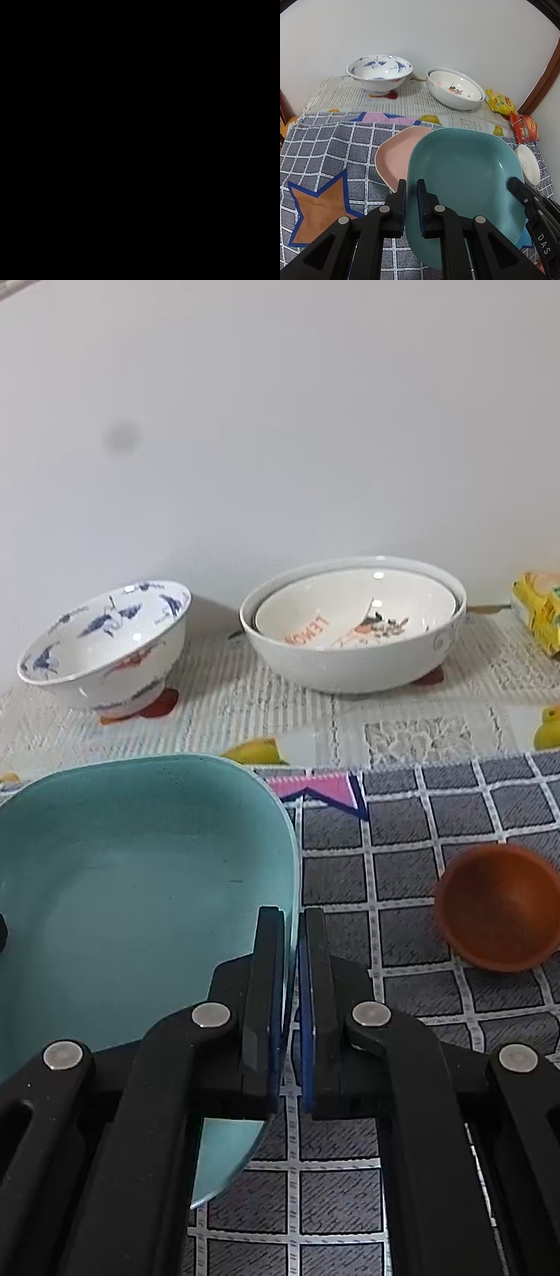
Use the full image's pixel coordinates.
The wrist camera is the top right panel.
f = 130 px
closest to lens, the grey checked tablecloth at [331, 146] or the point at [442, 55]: The grey checked tablecloth at [331, 146].
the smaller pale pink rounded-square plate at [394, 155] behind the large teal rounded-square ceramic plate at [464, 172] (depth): 10 cm.
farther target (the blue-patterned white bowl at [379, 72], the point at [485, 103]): The point at [485, 103].
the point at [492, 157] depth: 15 cm.
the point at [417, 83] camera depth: 44 cm.
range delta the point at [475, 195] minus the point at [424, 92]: -28 cm.
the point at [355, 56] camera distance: 35 cm.
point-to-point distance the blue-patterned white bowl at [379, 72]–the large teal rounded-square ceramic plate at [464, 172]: 40 cm.
